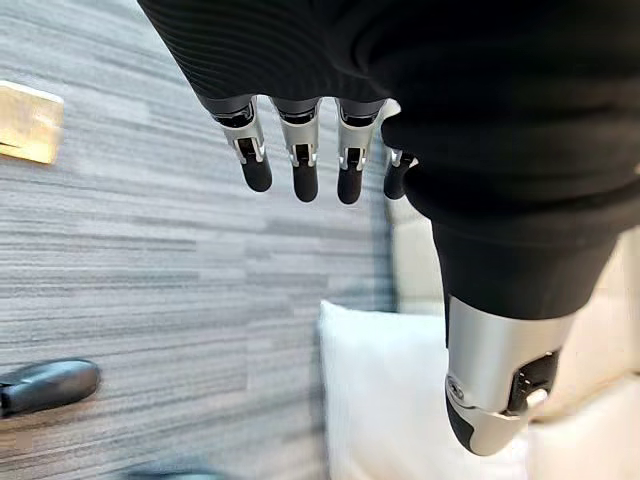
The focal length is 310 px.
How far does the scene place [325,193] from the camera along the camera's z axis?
0.754 metres

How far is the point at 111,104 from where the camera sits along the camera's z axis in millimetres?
545

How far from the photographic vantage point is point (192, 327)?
1.887 feet

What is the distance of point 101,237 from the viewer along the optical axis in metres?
0.521

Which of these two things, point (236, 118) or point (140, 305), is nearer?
point (236, 118)

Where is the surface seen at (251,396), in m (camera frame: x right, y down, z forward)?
(-0.147, 0.272, 0.615)

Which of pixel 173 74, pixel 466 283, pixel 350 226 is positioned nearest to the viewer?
pixel 466 283

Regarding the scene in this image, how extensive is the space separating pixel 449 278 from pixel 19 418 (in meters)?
0.646

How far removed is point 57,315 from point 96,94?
0.374m

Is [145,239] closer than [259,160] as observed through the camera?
No

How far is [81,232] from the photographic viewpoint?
508 millimetres

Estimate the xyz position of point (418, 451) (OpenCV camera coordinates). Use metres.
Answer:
(0.151, 0.317, 0.513)

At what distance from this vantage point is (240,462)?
1.944 feet

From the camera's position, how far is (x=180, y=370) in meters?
0.559

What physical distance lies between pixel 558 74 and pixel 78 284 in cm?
63.0

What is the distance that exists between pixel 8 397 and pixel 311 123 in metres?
0.562

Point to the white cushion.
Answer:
(385, 399)

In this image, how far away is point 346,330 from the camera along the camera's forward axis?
0.642 m
